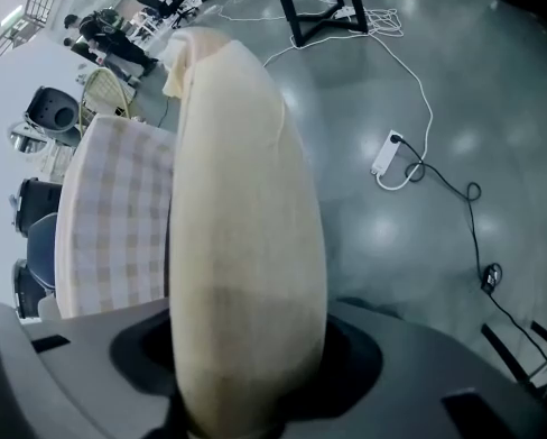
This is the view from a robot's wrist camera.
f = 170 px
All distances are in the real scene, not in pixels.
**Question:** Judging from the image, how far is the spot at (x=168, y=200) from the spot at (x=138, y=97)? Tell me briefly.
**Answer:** approx 2.646m

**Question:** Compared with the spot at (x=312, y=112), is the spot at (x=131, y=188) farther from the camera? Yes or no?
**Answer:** no

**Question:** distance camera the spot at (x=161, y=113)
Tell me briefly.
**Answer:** Maybe 1.230m.

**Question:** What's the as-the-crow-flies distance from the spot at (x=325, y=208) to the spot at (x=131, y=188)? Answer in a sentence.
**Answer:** I get 0.642m.

